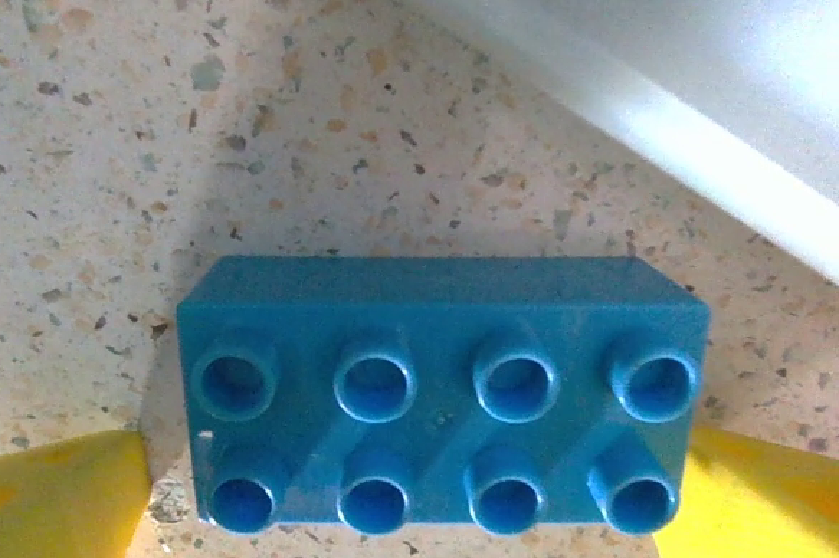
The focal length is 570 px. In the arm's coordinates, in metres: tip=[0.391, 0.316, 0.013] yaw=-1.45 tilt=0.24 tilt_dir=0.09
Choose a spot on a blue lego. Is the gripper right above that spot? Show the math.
Blue lego: pixel (443, 394)
Where the gripper would land: (389, 450)
Offset right in the image ≈ 0.007 m
Offset up in the image ≈ 0.022 m
Image right, in the arm's axes = (cos(yaw), sin(yaw)) = (cos(-1.45), sin(-1.45)) = (0.121, -0.993)
Image up, in the arm's axes = (-sin(yaw), cos(yaw)) = (0.993, 0.121)
Move = offset right · image right + offset up · image up = 0.007 · (0.121, -0.993) + 0.022 · (0.993, 0.121) = (0.023, -0.004) m
Target = tip + move = (0.391, 0.316) + (0.023, -0.004) = (0.414, 0.312) m
Length of the move = √(0.023² + (-0.004)²) = 0.023 m
Lined up (within 0.02 m)? 0.023 ≥ 0.02, so no
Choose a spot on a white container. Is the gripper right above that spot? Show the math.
White container: pixel (638, 49)
Where the gripper would land: (389, 450)
Offset right in the image ≈ 0.035 m
Offset up in the image ≈ 0.063 m
Image right, in the arm's axes = (cos(yaw), sin(yaw)) = (cos(-1.45), sin(-1.45)) = (0.121, -0.993)
Image up, in the arm's axes = (-sin(yaw), cos(yaw)) = (0.993, 0.121)
Move = offset right · image right + offset up · image up = 0.035 · (0.121, -0.993) + 0.063 · (0.993, 0.121) = (0.067, -0.027) m
Target = tip + move = (0.391, 0.316) + (0.067, -0.027) = (0.458, 0.289) m
Length of the move = √(0.067² + (-0.027)²) = 0.072 m
Lined up (within 0.02 m)? 0.072 ≥ 0.02, so no
